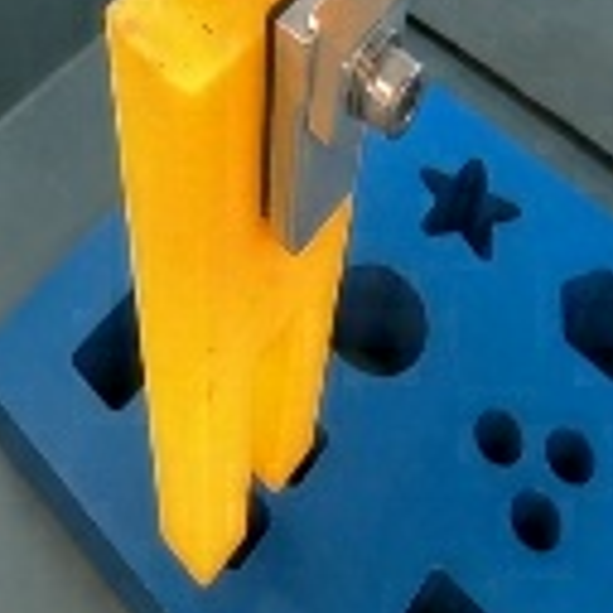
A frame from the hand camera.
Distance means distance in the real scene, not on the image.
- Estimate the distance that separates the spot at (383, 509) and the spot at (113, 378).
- about 125 mm
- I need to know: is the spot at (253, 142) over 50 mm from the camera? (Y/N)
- Y
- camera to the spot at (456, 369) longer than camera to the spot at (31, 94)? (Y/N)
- N
